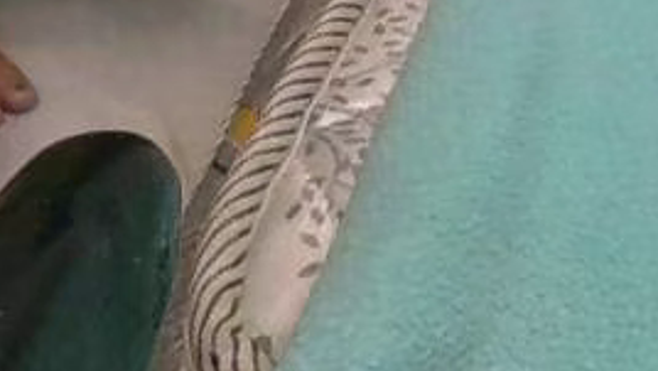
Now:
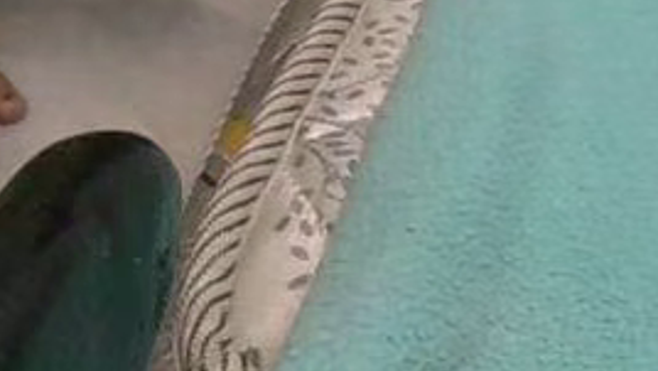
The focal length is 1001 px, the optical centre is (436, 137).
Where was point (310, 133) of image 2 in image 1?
[321, 121]
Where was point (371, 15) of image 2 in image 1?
[382, 4]
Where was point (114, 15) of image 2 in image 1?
[125, 6]
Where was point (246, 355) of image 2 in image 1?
[257, 341]
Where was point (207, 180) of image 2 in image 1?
[218, 168]
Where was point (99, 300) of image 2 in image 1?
on the gripper
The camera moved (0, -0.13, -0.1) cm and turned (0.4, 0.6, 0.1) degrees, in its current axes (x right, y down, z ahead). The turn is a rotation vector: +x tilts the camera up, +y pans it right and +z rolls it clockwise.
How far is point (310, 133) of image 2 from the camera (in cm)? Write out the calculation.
Match in image 1: (321, 121)
Lens distortion: small
Corrected for the turn = (321, 121) rotated by (-0.4, -0.6, -0.1) degrees = (310, 128)
Disparity in y = 128 − 133 = -5 px, too small to triangulate
Depth ≈ 24.0 cm
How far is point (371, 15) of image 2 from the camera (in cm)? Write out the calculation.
Match in image 1: (382, 4)
Lens distortion: small
Corrected for the turn = (382, 4) rotated by (-0.4, -0.6, -0.1) degrees = (371, 11)
Disparity in y = 11 − 15 = -4 px, too small to triangulate
Depth ≈ 27.0 cm
